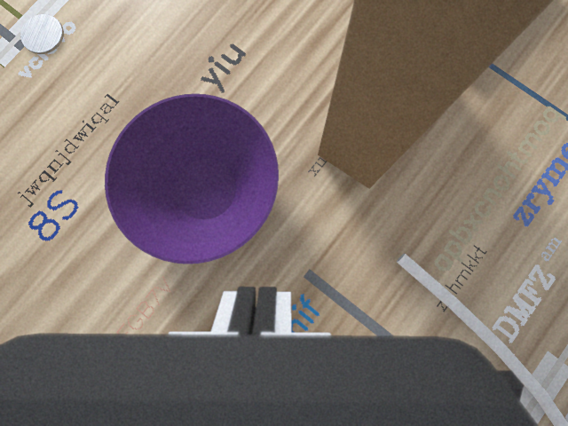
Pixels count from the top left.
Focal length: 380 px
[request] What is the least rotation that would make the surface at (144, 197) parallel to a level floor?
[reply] ~49 degrees
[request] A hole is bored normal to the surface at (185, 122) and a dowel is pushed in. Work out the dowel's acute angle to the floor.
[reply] ~39 degrees
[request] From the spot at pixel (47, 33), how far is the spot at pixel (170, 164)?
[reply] ~111 millimeters
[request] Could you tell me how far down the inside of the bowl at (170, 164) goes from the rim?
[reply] ~28 millimeters
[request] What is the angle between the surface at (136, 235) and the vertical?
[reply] ~30 degrees
